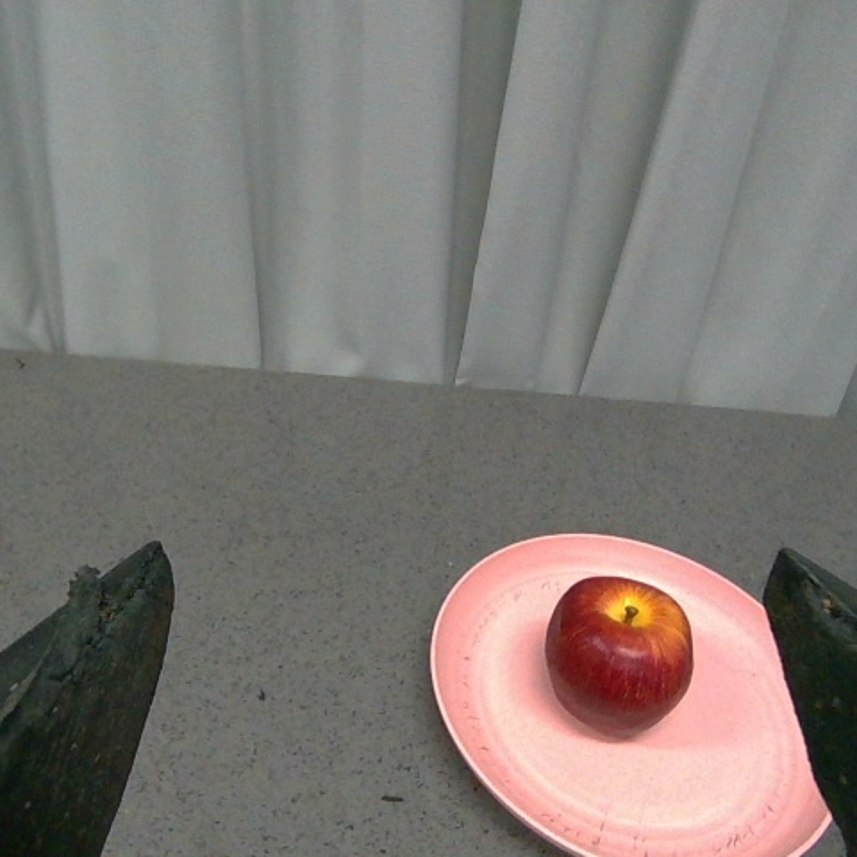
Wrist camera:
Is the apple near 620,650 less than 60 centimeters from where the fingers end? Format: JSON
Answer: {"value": true}
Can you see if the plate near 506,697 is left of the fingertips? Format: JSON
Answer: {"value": false}
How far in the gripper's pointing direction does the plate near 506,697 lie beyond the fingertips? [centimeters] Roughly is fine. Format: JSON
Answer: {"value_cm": 20}
